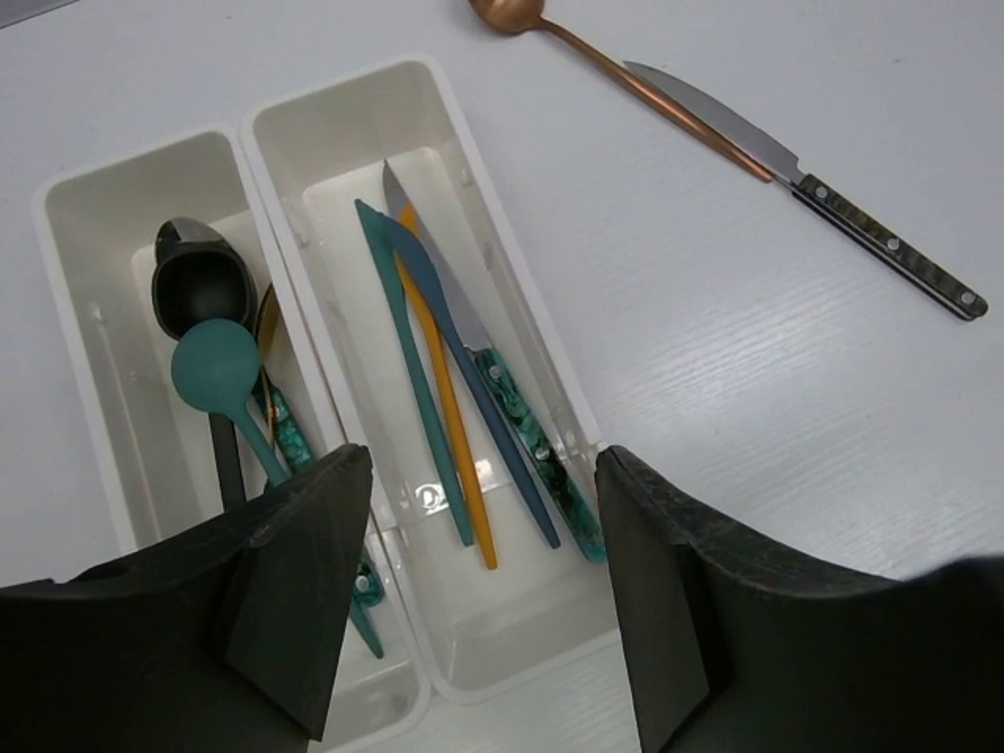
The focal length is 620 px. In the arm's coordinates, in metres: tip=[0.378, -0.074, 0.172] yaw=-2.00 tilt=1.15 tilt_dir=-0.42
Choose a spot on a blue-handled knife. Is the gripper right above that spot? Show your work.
Blue-handled knife: at (488, 399)
Spot straight below the gripper: (504, 499)
Error right in the picture ≈ -0.006 m
Error up in the picture ≈ 0.048 m
Picture right, in the arm's axes = (cos(yaw), sin(yaw)) = (cos(-2.00), sin(-2.00)) = (-0.416, -0.909)
Picture up, in the arm's axes = (-sin(yaw), cos(yaw)) = (0.909, -0.416)
Move = error right × picture right + error up × picture up = -0.006 × (-0.416, -0.909) + 0.048 × (0.909, -0.416) = (0.046, -0.015) m
Target = tip + move = (0.378, -0.074) + (0.046, -0.015) = (0.424, -0.089) m
Length of the move = √(0.046² + (-0.015)²) = 0.048 m
Lined up (within 0.02 m)? 0.048 ≥ 0.02, so no
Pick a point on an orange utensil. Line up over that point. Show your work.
Orange utensil: at (461, 447)
Spot straight below the gripper: (504, 499)
Error right in the picture ≈ -0.020 m
Error up in the picture ≈ 0.024 m
Picture right, in the arm's axes = (cos(yaw), sin(yaw)) = (cos(-2.00), sin(-2.00)) = (-0.416, -0.909)
Picture up, in the arm's axes = (-sin(yaw), cos(yaw)) = (0.909, -0.416)
Move = error right × picture right + error up × picture up = -0.020 × (-0.416, -0.909) + 0.024 × (0.909, -0.416) = (0.030, 0.008) m
Target = tip + move = (0.378, -0.074) + (0.030, 0.008) = (0.408, -0.066) m
Length of the move = √(0.030² + 0.008²) = 0.031 m
Lined up already (within 0.02 m)? 0.031 ≥ 0.02, so no
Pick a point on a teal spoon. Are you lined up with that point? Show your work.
Teal spoon: at (215, 366)
Spot straight below the gripper: (504, 499)
Error right in the picture ≈ -0.127 m
Error up in the picture ≈ 0.056 m
Picture right, in the arm's axes = (cos(yaw), sin(yaw)) = (cos(-2.00), sin(-2.00)) = (-0.416, -0.909)
Picture up, in the arm's axes = (-sin(yaw), cos(yaw)) = (0.909, -0.416)
Move = error right × picture right + error up × picture up = -0.127 × (-0.416, -0.909) + 0.056 × (0.909, -0.416) = (0.104, 0.092) m
Target = tip + move = (0.378, -0.074) + (0.104, 0.092) = (0.482, 0.018) m
Length of the move = √(0.104² + 0.092²) = 0.139 m
Lined up (within 0.02 m)? 0.139 ≥ 0.02, so no
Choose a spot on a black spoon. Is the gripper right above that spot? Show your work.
Black spoon: at (200, 283)
Spot straight below the gripper: (504, 499)
Error right in the picture ≈ -0.146 m
Error up in the picture ≈ 0.102 m
Picture right, in the arm's axes = (cos(yaw), sin(yaw)) = (cos(-2.00), sin(-2.00)) = (-0.416, -0.909)
Picture up, in the arm's axes = (-sin(yaw), cos(yaw)) = (0.909, -0.416)
Move = error right × picture right + error up × picture up = -0.146 × (-0.416, -0.909) + 0.102 × (0.909, -0.416) = (0.153, 0.090) m
Target = tip + move = (0.378, -0.074) + (0.153, 0.090) = (0.531, 0.016) m
Length of the move = √(0.153² + 0.090²) = 0.178 m
Lined up (within 0.02 m)? 0.178 ≥ 0.02, so no
